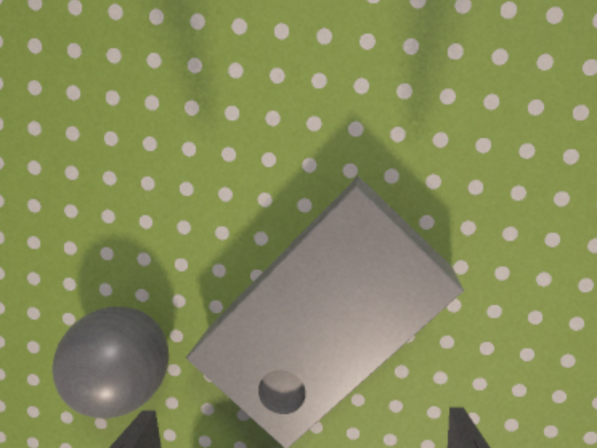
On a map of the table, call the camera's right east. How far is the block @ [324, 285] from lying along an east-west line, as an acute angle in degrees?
47
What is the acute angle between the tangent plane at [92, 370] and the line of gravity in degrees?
68
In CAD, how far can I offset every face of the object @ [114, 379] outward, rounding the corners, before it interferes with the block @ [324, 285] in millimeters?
11
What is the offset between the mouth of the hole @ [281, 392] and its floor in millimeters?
6
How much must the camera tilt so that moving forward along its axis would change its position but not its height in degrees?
74
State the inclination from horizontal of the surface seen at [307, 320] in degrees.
0
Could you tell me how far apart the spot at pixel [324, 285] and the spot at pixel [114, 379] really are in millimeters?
78
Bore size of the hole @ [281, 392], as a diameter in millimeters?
17
